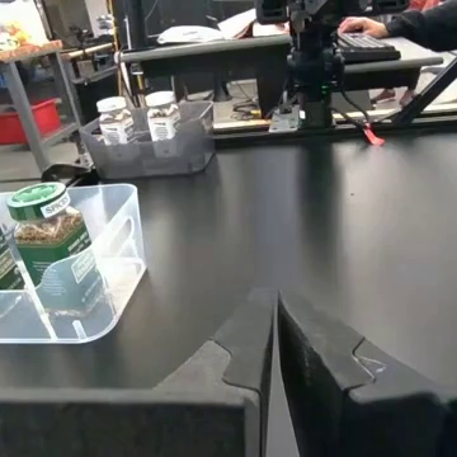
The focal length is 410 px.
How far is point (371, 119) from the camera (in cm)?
71.0
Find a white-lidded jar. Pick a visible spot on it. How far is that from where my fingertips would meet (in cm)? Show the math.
Where the fingertips would meet: pixel (275, 304), depth ≈ 11.0 cm
White-lidded jar: pixel (161, 100), depth ≈ 64.8 cm
Ahead = object depth − fingertip depth = 64.8 − 11.0 = 53.8 cm
Right of the fingertips ≈ -12.9 cm
Down from the fingertips ≈ -22.6 cm
Distance = √(ahead² + right² + down²) = √(53.8² + (-12.9)² + (-22.6)²) = 59.8 cm
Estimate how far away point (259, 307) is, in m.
0.09
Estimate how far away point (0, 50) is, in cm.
266.0
